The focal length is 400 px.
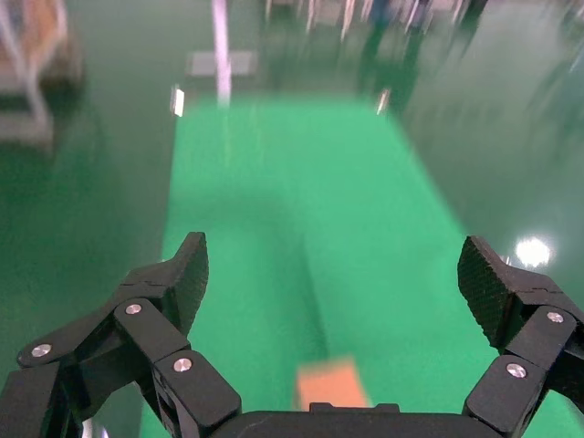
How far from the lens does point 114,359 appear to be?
3.83 inches

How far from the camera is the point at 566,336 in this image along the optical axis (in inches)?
3.59

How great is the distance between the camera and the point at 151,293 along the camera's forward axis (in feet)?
0.362

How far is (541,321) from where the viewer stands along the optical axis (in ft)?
0.317

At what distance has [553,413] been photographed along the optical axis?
19.51 inches

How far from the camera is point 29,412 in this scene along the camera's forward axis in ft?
0.244

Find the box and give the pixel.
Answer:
(332,384)
